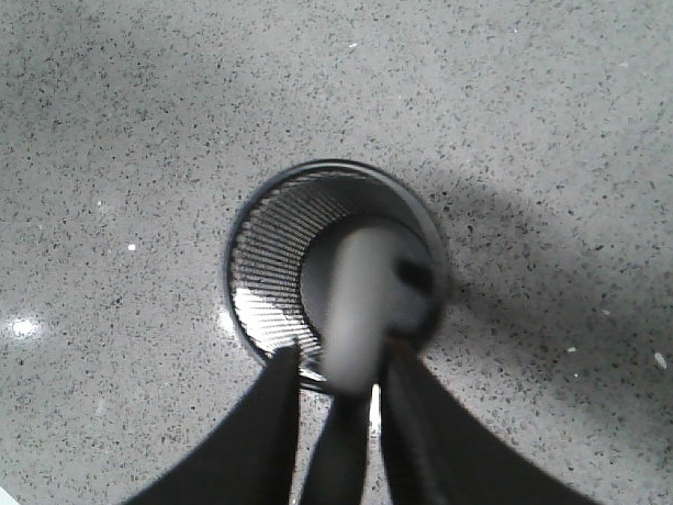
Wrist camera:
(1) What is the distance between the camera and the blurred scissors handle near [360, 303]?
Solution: 11.8cm.
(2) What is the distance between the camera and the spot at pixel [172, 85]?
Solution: 36.5cm.
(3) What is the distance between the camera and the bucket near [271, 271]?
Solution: 26.2cm.
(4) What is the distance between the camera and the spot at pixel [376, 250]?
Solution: 12.6cm.
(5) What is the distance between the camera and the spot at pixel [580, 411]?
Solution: 26.3cm.
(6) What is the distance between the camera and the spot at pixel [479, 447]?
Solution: 7.5cm.
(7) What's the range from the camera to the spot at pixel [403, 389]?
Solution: 9.2cm.
